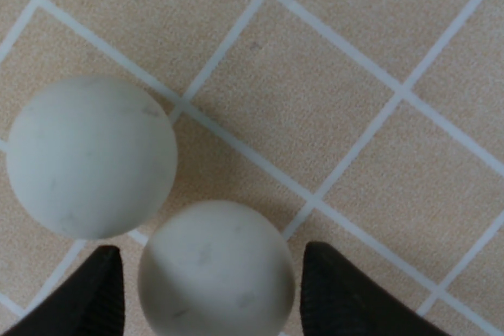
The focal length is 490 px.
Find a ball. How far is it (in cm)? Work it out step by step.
Location: (91, 154)
Opposite edges: (6, 157), (177, 157)
Size in pixels = 177 − 6 = 171 px
Real size ≈ 3.8 cm
Distance from the camera = focal length × real size / size in pixels = 490 × 3.8 / 171 = 10.9 cm
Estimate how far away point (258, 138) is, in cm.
14.0
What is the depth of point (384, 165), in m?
0.142
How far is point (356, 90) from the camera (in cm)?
13.8
